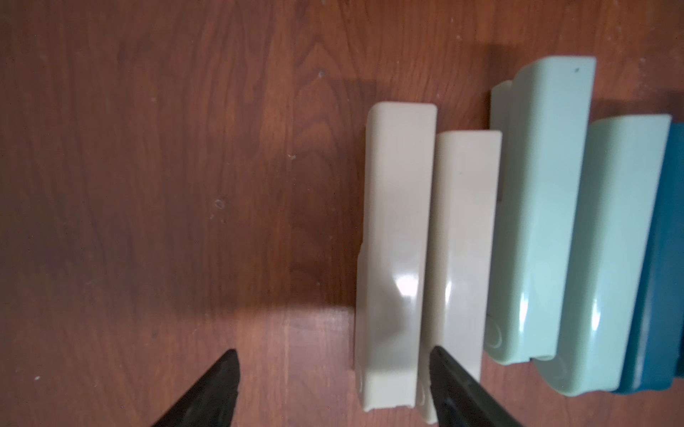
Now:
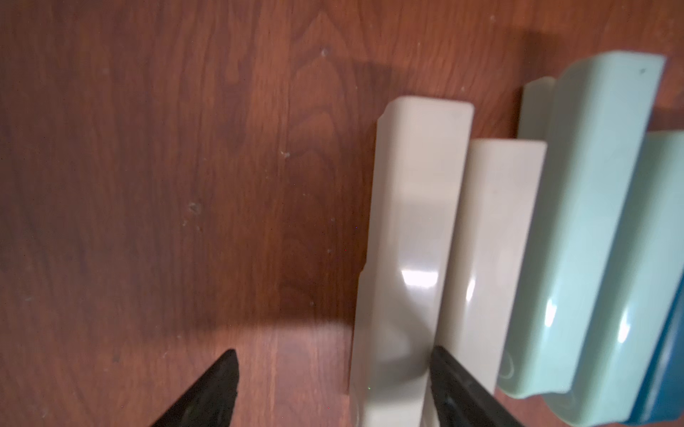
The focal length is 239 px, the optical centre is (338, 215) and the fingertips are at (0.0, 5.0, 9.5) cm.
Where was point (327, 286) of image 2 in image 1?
[331, 269]
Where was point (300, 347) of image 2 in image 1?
[310, 324]
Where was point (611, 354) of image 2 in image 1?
[591, 322]
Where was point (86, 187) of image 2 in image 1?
[136, 190]
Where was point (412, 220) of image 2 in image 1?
[393, 205]
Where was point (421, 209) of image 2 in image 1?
[400, 195]
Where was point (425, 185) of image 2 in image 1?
[401, 174]
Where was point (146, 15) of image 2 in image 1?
[184, 56]
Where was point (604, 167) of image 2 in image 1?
[556, 152]
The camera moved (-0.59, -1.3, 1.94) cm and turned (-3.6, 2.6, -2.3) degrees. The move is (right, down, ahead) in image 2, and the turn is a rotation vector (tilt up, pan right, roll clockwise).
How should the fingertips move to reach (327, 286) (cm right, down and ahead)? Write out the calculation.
Match in image 1: (331, 269)
Lens distortion: small
Corrected for the turn = (331, 269) rotated by (3.6, -2.6, 2.3) degrees = (318, 253)
Parallax in y = 253 - 286 = -33 px
Pixels from centre = 253 - 215 = 38 px
Depth = (focal length * move down - pixels from centre * move ahead) / parallax = (239 * (-1.3) - 38 * 1.94) / (-33) = (-310.7 - 73.72) / (-33) = -384.42 / (-33) = 11.6 cm
Right of the camera ~ -0.5 cm
Down from the camera ~ 3.3 cm
From the fingertips = (right, down, depth) - fingertips = (-0.5, 3.3, 11.6) - (0.0, 5.0, 9.5) = (-0.5, -1.7, 2.1) cm
Between the fingers? no
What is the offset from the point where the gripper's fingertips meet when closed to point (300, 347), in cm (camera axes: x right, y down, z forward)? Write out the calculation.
Match in image 1: (310, 324)
Lens distortion: small
Corrected for the turn = (310, 324) rotated by (3.6, -2.6, 2.3) degrees = (296, 306)
Parallax in y = 306 - 347 = -41 px
Pixels from centre = 306 - 215 = 91 px
Depth = (focal length * move down - pixels from centre * move ahead) / parallax = (239 * (-1.3) - 91 * 1.94) / (-41) = (-310.7 - 176.54) / (-41) = -487.24 / (-41) = 11.9 cm
Right of the camera ~ -1.9 cm
Down from the camera ~ 6.1 cm
From the fingertips = (right, down, depth) - fingertips = (-1.9, 6.1, 11.9) - (0.0, 5.0, 9.5) = (-1.9, 1.1, 2.4) cm
Between the fingers? no
